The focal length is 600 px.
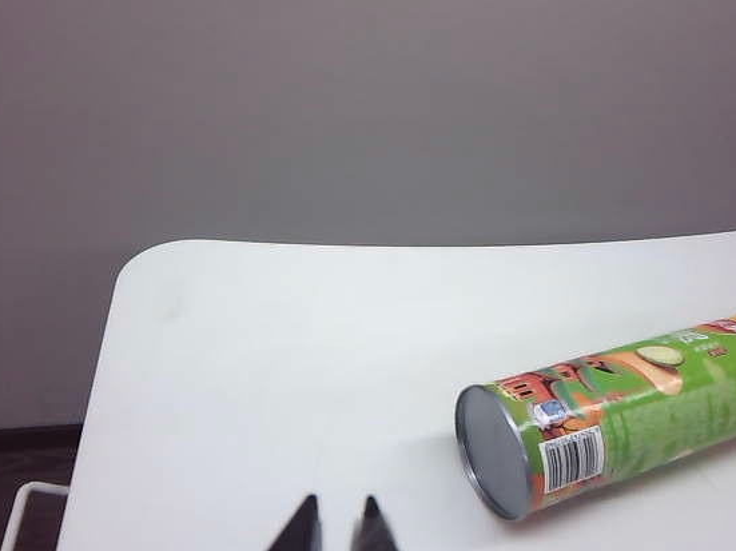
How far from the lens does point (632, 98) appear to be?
827 millimetres

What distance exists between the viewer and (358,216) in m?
0.888

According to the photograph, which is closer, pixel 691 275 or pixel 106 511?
pixel 106 511

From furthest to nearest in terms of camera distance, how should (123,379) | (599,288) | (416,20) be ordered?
1. (416,20)
2. (599,288)
3. (123,379)

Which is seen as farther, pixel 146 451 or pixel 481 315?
pixel 481 315

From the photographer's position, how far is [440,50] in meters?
0.743

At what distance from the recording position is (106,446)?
32.9cm

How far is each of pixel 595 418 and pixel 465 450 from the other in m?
0.075

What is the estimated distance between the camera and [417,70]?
75.6 cm

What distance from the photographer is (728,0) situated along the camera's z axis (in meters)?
0.756

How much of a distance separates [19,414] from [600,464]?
1.021 metres

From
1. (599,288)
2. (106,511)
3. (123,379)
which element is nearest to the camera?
(106,511)

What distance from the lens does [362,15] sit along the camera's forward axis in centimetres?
70.3

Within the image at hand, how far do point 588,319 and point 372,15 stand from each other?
45.6cm

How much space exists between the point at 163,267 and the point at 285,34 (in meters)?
0.376

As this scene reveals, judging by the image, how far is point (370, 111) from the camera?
784 millimetres

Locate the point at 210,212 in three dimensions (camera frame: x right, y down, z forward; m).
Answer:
(-0.215, -0.086, 0.844)

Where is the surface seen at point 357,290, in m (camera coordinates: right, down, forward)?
(-0.008, 0.011, 0.444)

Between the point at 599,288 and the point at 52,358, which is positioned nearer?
the point at 599,288

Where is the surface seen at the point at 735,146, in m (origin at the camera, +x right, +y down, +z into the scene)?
(0.562, -0.199, 0.907)

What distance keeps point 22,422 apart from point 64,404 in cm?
8.1

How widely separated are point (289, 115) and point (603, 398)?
587mm

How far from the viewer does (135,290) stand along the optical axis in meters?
0.427
